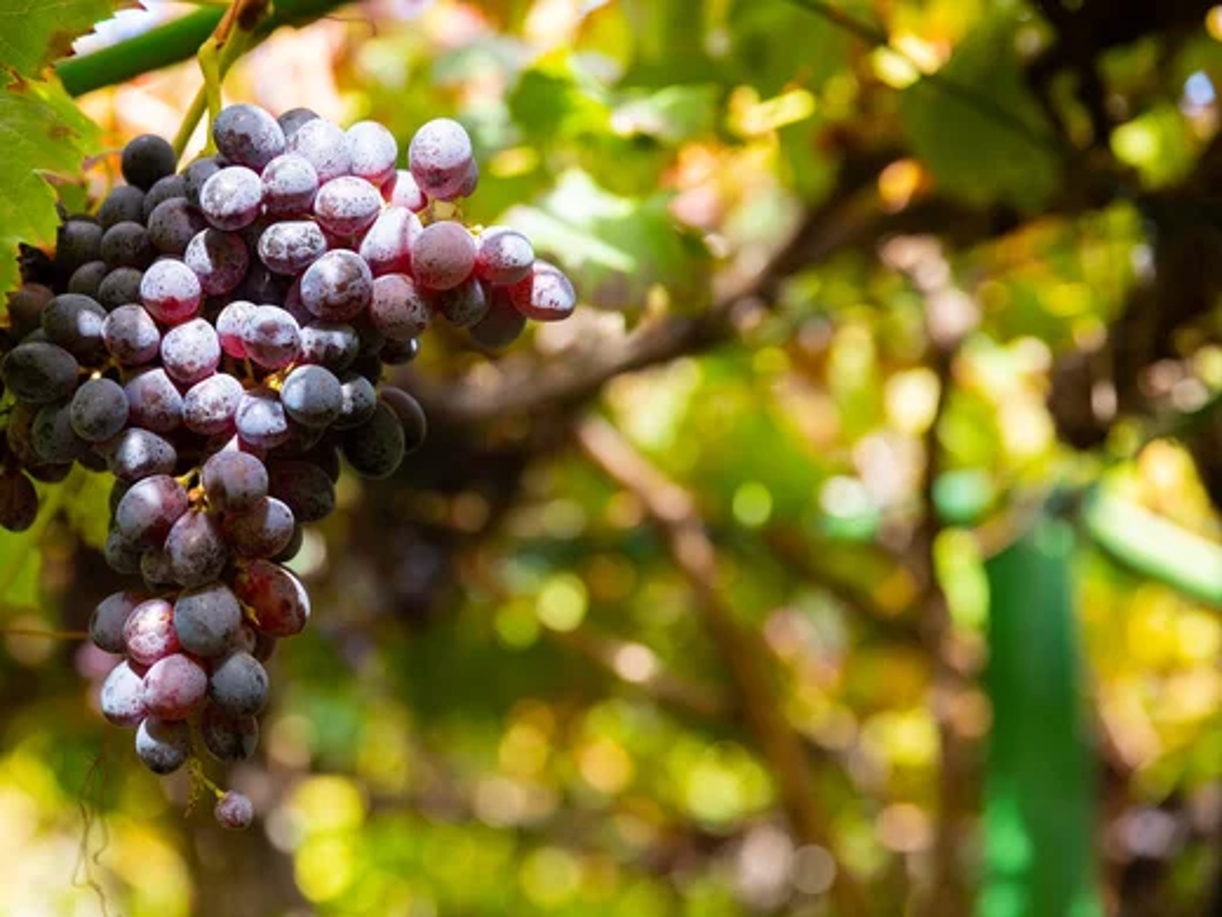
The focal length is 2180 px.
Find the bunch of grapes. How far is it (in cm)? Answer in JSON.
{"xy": [231, 386], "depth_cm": 67.9}
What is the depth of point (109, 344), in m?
0.687
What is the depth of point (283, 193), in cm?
68.0
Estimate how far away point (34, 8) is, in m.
0.738
